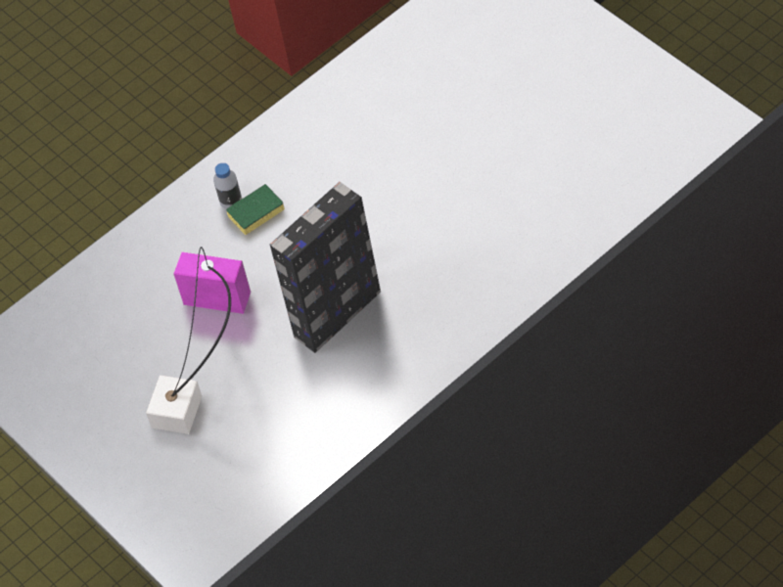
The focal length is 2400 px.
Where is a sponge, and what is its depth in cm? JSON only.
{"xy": [255, 208], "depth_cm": 479.6}
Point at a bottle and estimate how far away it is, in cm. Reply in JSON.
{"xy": [226, 185], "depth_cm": 477.3}
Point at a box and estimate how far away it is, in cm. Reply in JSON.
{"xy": [326, 266], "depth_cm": 446.4}
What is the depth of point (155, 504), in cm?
445.4
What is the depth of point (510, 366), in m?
4.329
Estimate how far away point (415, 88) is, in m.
4.962
